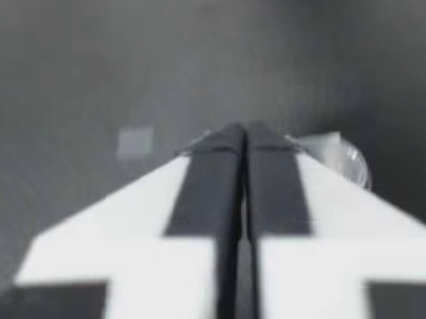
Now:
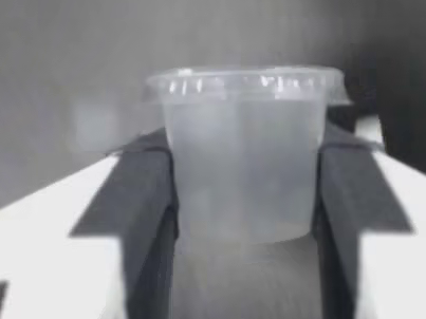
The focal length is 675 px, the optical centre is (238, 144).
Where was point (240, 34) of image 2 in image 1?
[238, 76]
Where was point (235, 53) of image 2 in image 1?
[235, 89]
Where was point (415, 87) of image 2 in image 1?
[363, 107]
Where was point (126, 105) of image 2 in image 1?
[157, 126]
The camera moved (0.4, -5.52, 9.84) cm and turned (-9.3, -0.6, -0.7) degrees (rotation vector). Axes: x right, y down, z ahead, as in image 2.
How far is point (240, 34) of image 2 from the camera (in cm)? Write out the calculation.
Match in image 1: (238, 76)
Lens distortion: small
Without the rotation = (238, 76) rotated by (9.3, 0.6, 0.7) degrees = (247, -37)
Shift in y = -37 - 34 = -71 px
Pixels from centre = -37 - 144 = -181 px
Depth = (focal length · move down - pixels from centre · move ahead) / shift = (675 · (-5.52) - (-181) · 9.84) / (-71) = (-3726 - (-1781.04)) / (-71) = -1944.96 / (-71) = 27.4 cm
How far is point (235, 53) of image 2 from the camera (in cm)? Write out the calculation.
Match in image 1: (235, 89)
Lens distortion: small
Without the rotation = (235, 89) rotated by (9.3, 0.6, 0.7) degrees = (243, -24)
Shift in y = -24 - 53 = -77 px
Pixels from centre = -24 - 144 = -168 px
Depth = (focal length · move down - pixels from centre · move ahead) / shift = (675 · (-5.52) - (-168) · 9.84) / (-77) = (-3726 - (-1653.12)) / (-77) = -2072.88 / (-77) = 26.9 cm
